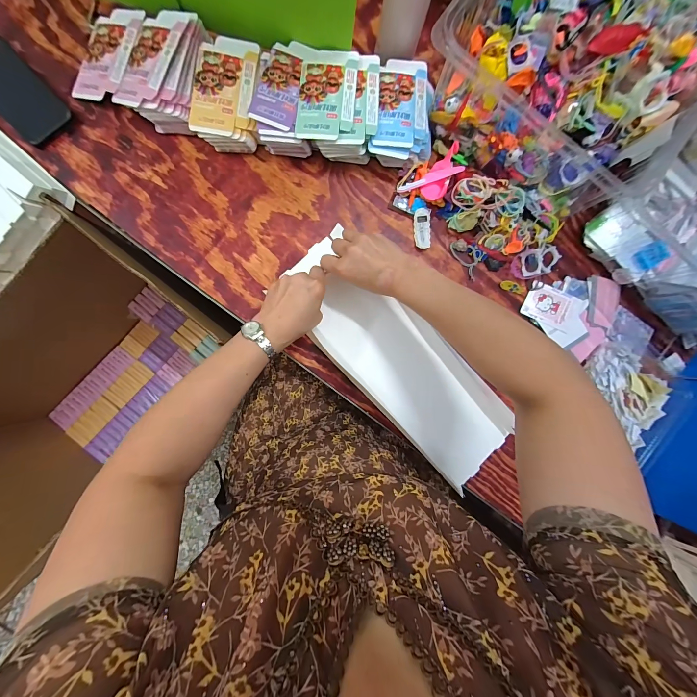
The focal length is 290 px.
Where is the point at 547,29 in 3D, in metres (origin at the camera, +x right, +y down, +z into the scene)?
(0.283, -0.454, 0.419)

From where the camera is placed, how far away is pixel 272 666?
15.6cm

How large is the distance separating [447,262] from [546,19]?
1.139 feet

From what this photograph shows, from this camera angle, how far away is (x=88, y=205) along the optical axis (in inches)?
17.76

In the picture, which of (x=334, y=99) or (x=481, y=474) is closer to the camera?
(x=334, y=99)

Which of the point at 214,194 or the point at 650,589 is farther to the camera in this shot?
the point at 214,194

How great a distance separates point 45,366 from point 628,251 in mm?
1178

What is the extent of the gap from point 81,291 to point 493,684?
2.583 feet

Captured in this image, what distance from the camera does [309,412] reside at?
518 millimetres

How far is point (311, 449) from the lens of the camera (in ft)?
1.357

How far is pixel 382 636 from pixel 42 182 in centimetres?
65.2

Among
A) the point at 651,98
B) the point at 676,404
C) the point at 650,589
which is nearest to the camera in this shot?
the point at 650,589

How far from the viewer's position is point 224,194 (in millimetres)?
471

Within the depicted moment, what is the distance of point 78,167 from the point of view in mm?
449

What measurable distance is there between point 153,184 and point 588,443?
0.643 meters

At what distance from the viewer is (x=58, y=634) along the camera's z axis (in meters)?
0.166

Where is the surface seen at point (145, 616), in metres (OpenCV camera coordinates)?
(-0.129, 0.170, 0.186)

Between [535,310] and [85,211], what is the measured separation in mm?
752

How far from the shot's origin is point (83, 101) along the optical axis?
45.0 cm

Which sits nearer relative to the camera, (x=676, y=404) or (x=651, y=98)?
(x=651, y=98)

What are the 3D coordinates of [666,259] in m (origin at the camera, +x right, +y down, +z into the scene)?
(0.563, -0.158, 0.521)

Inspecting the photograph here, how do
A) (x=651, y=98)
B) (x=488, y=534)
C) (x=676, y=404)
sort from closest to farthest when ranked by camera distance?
(x=488, y=534) → (x=651, y=98) → (x=676, y=404)

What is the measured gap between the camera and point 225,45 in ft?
1.443
